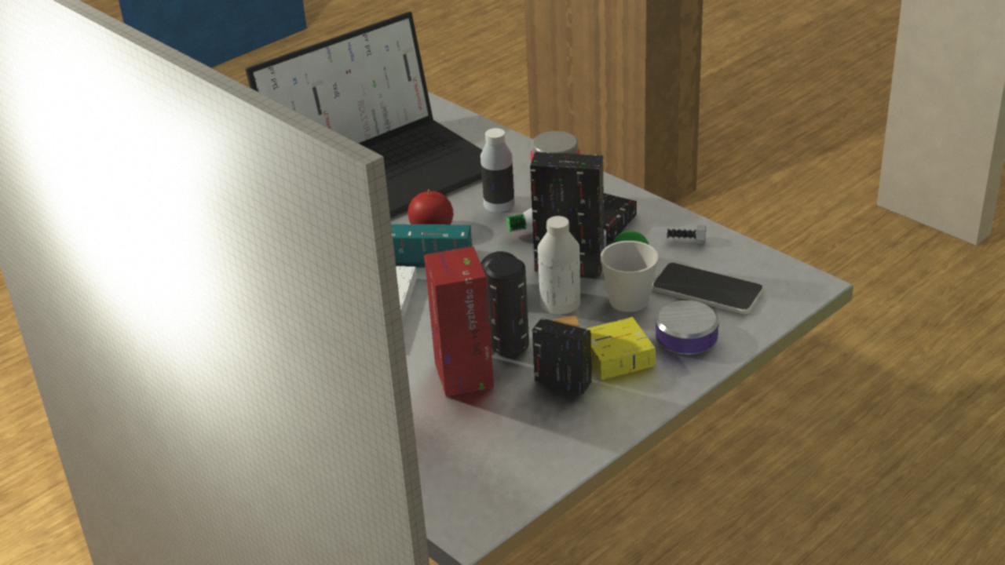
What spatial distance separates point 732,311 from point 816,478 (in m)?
0.925

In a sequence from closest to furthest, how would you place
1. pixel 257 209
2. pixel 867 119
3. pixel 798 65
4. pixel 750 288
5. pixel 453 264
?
pixel 257 209, pixel 453 264, pixel 750 288, pixel 867 119, pixel 798 65

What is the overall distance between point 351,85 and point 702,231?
0.655 meters

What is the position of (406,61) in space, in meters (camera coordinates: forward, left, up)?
(2.369, 0.164, 0.378)

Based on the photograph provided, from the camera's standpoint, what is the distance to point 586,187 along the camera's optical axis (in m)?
1.948

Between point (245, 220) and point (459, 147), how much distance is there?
95.9 cm

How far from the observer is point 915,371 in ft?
9.838

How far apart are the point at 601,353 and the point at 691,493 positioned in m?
0.981

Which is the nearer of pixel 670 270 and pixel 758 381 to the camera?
pixel 670 270

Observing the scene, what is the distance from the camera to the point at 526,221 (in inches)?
82.91

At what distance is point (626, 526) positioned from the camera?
8.724 ft

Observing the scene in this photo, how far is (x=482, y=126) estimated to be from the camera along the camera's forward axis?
2.424m

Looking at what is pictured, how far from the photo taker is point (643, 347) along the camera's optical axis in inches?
72.26

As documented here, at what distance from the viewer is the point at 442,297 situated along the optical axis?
1.730 meters

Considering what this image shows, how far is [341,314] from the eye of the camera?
1.353 meters

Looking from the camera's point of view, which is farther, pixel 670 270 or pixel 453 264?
pixel 670 270

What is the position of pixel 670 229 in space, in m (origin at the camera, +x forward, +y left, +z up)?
(2.089, -0.254, 0.080)
